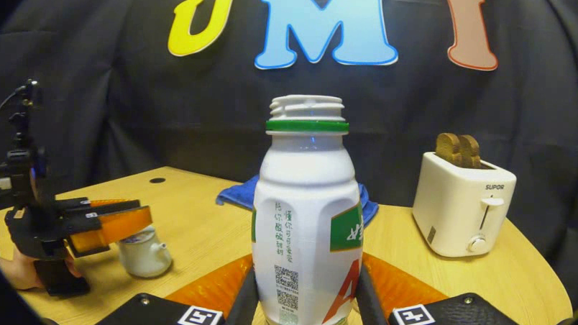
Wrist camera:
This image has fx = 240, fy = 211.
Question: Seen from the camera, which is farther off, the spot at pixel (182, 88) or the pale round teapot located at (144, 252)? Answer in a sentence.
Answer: Depth comparison of the spot at pixel (182, 88) and the pale round teapot located at (144, 252): the farther is the spot at pixel (182, 88).

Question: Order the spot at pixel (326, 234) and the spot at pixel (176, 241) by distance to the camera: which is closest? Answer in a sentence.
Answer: In the depth comparison of the spot at pixel (326, 234) and the spot at pixel (176, 241), the closer one is the spot at pixel (326, 234).

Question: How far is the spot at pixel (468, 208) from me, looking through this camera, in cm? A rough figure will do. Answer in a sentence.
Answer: Measured from the camera, the spot at pixel (468, 208) is 24 centimeters away.

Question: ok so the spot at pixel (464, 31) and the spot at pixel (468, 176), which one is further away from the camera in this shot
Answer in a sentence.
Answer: Of the spot at pixel (464, 31) and the spot at pixel (468, 176), the more remote from the camera is the spot at pixel (464, 31).

